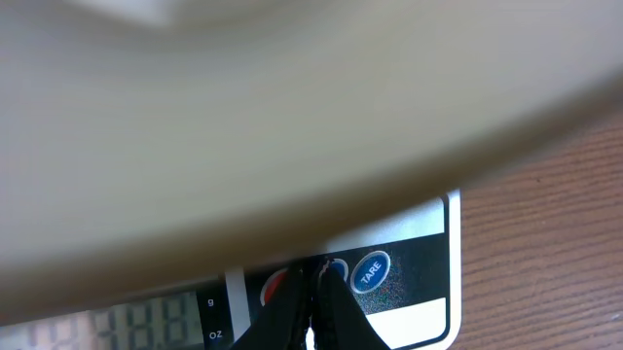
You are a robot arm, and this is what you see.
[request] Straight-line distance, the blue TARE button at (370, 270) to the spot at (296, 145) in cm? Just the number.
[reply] 4.7
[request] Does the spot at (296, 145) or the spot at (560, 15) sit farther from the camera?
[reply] spot at (560, 15)
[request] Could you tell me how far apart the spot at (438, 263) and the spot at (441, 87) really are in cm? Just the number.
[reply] 6.9
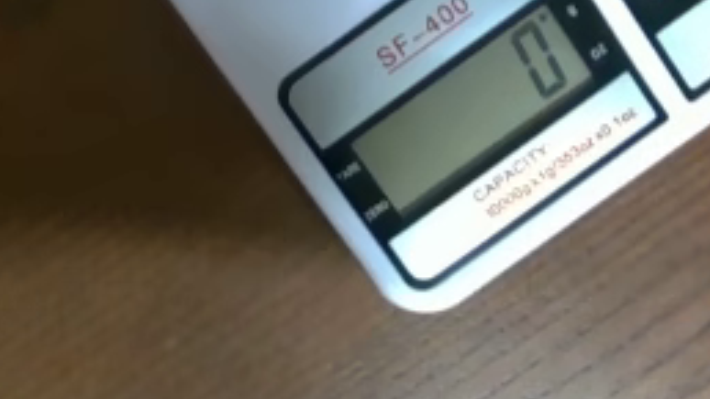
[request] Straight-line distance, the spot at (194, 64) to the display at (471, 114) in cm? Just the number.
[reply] 6.8
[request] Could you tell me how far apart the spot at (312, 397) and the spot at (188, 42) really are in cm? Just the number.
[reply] 9.0
